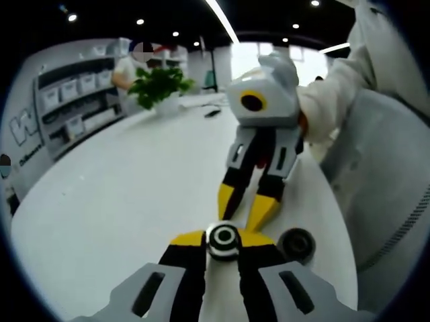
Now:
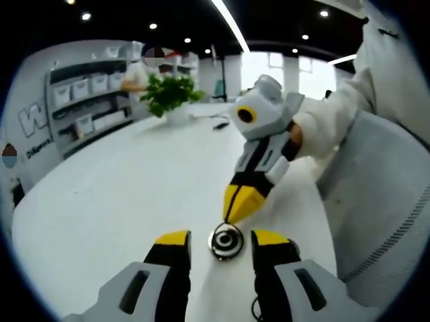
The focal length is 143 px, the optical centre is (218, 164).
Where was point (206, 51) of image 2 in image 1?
[195, 43]
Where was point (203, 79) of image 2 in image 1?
[192, 71]
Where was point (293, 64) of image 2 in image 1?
[283, 54]
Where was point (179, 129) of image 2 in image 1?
[170, 120]
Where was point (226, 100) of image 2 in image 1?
[217, 91]
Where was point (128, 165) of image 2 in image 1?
[117, 160]
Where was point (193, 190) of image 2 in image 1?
[185, 181]
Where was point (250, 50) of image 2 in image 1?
[240, 41]
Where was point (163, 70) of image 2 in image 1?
[152, 65]
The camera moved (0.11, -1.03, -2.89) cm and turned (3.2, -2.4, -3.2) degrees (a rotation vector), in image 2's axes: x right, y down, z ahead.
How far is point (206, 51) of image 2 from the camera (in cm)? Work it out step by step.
Same point in image 1: (195, 43)
Lens distortion: too large to triangulate
Depth by eye ≈ 391.2 cm
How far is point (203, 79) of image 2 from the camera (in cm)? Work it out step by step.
Same point in image 1: (192, 71)
Lens distortion: too large to triangulate
Depth by eye ≈ 434.7 cm
